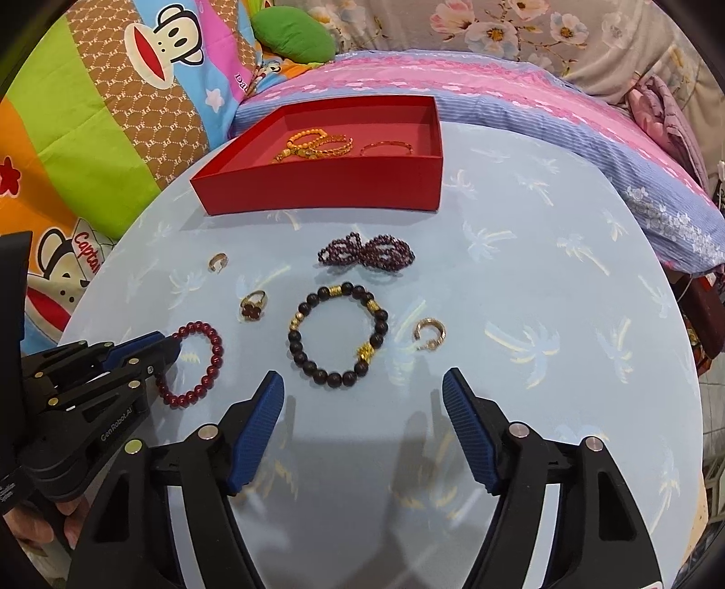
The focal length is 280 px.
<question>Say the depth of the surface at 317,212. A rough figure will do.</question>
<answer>0.23 m.</answer>
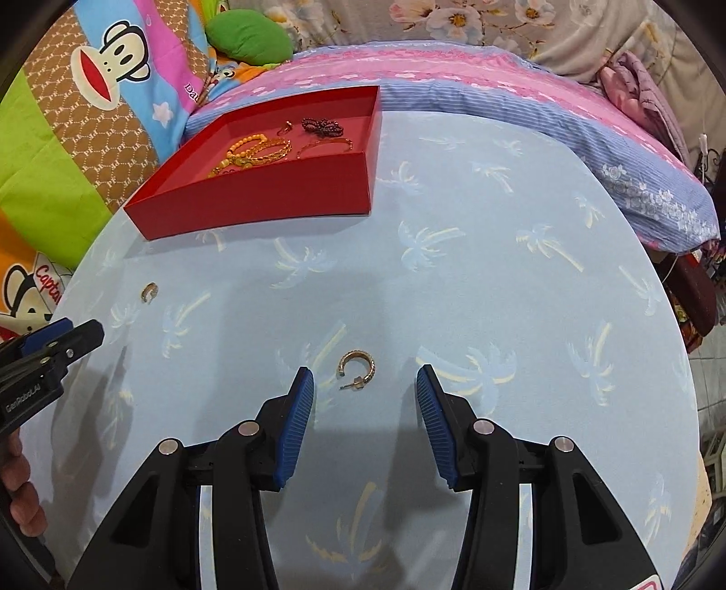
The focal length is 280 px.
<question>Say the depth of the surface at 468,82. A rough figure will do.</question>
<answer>0.35 m.</answer>
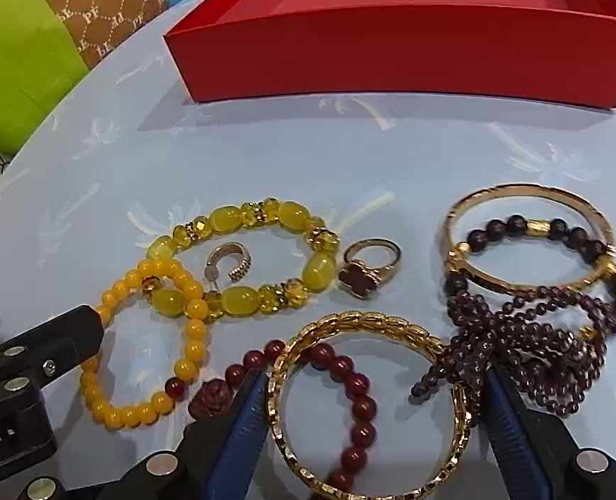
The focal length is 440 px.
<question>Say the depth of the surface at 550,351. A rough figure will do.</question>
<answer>0.11 m.</answer>
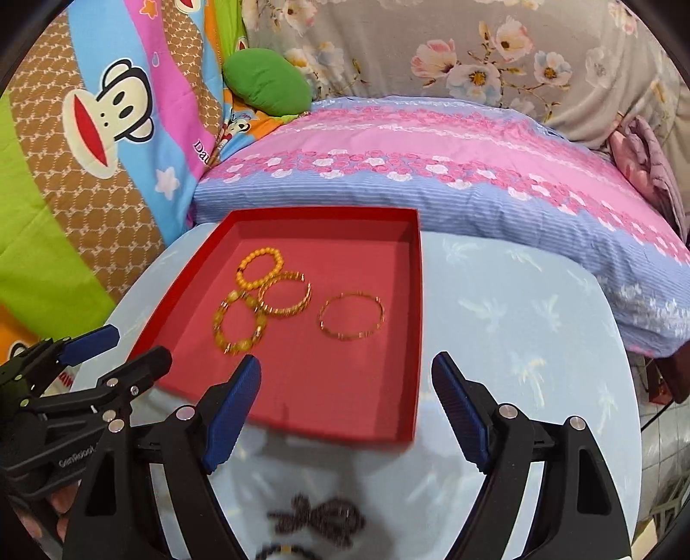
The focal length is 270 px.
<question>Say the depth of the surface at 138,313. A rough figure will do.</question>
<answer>0.28 m.</answer>
